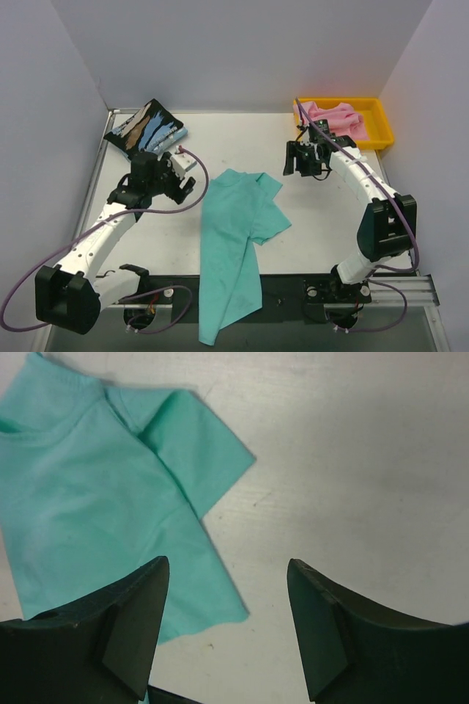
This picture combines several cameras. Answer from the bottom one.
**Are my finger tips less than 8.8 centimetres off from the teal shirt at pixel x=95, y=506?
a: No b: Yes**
a

